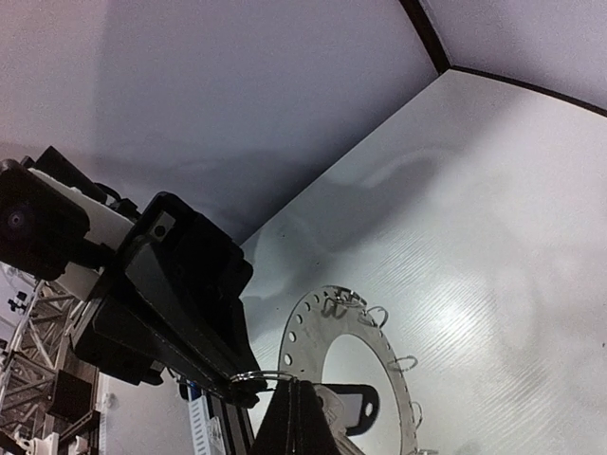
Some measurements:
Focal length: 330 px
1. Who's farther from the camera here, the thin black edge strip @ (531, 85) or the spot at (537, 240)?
the thin black edge strip @ (531, 85)
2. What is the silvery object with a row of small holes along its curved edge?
It is a curved, flat plate, apparently metal, with wire loops attached along its rim.
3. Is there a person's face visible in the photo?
No, there is no face visible in the photo.
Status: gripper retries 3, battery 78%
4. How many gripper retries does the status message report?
The status message reports 3 gripper retries.
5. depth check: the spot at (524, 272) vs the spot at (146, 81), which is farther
the spot at (146, 81)
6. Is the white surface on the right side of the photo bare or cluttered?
Bare
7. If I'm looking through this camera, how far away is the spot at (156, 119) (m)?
0.57m
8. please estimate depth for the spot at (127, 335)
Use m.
0.12m
